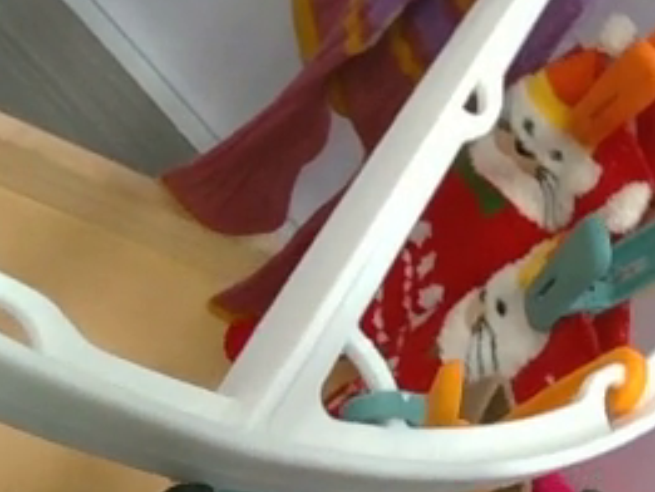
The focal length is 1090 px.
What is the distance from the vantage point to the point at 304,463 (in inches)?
5.69

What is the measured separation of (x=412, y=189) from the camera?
0.555 ft

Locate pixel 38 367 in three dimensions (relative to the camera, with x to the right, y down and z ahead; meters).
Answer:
(-0.033, 0.014, 0.129)

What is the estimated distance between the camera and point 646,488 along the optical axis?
0.67 m

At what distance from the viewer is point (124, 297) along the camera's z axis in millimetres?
644

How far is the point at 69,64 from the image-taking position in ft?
2.29

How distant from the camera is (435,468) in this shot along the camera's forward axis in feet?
0.51

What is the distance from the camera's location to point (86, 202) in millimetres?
640

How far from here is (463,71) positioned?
188 mm

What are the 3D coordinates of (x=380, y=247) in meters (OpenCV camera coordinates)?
(0.008, 0.000, 0.162)

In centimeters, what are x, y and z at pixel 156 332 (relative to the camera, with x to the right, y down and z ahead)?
(-9.9, 5.2, 64.6)

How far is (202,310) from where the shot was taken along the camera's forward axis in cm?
66.5
